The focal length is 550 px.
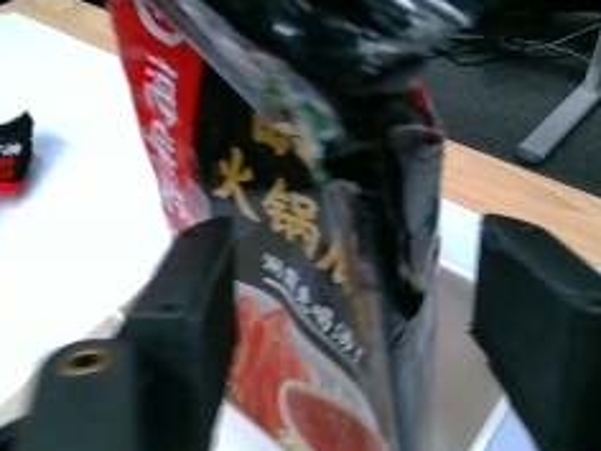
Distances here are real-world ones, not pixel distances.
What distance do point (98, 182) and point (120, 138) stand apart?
1.82 inches

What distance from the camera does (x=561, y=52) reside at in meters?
1.698

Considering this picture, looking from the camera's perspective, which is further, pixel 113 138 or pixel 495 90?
pixel 495 90

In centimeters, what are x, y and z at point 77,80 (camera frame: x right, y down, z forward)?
(-18.3, -12.0, 45.6)

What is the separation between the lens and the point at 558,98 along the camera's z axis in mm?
1540

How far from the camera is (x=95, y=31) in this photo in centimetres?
53.8

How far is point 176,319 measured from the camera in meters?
0.072

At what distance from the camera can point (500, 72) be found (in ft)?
5.437

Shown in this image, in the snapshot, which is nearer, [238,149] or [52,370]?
[52,370]

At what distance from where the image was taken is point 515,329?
0.084m

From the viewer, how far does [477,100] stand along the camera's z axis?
61.61 inches

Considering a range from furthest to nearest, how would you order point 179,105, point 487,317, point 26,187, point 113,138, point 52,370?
point 113,138 > point 26,187 > point 179,105 > point 487,317 > point 52,370

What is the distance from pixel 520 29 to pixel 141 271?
182.2cm

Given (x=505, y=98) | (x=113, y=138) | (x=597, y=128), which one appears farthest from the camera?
(x=505, y=98)

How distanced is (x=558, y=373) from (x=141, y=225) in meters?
0.286

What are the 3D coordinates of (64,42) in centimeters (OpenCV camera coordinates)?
(-21.7, -16.9, 50.9)

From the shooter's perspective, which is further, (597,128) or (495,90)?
(495,90)

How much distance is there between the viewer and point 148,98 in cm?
16.0

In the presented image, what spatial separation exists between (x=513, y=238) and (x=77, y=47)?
1.652 feet

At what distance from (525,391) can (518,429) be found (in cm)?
17.8

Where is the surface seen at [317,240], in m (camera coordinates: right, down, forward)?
(0.004, 0.003, 0.123)

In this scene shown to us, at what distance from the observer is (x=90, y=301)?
290mm

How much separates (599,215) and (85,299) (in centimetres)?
29.7
